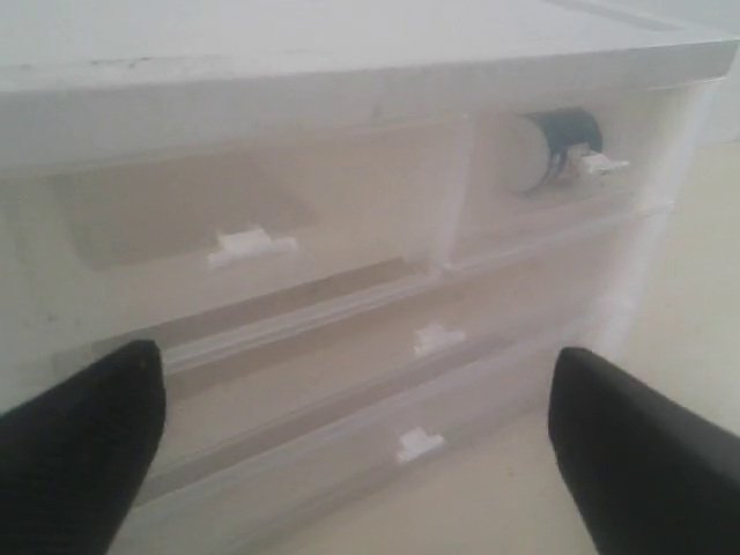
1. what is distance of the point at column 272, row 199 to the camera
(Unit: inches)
7.6 inches
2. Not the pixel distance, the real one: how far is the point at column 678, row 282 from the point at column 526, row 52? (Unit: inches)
15.0 inches
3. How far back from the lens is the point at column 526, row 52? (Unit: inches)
8.2 inches
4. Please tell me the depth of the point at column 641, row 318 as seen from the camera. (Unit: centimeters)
46.0 centimeters
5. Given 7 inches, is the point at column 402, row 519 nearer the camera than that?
nope
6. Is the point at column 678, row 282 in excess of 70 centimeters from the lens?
nope
